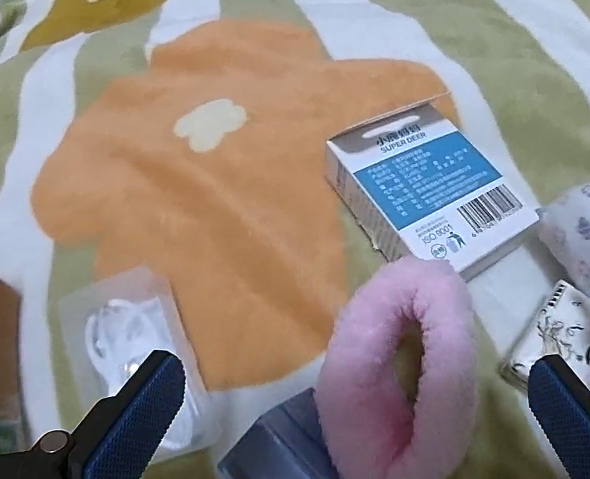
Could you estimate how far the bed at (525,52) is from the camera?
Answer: I'd estimate 222 mm.
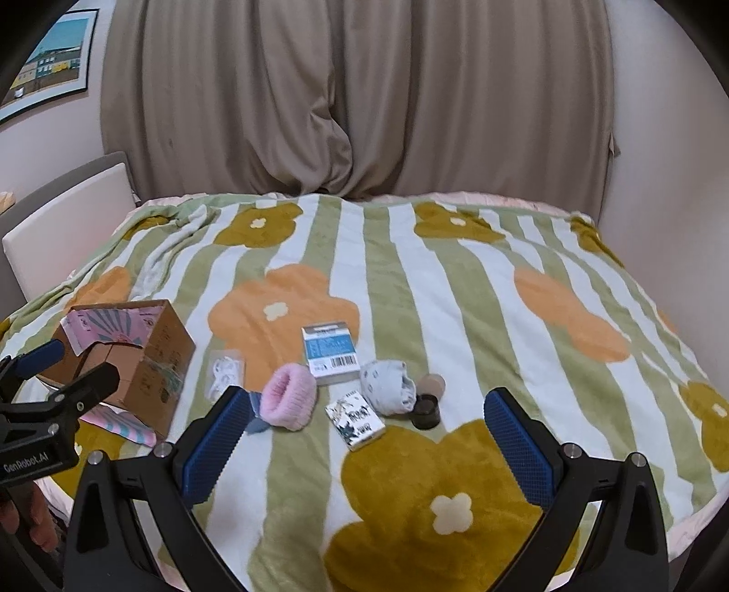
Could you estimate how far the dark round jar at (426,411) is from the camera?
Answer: I'd estimate 305 mm.
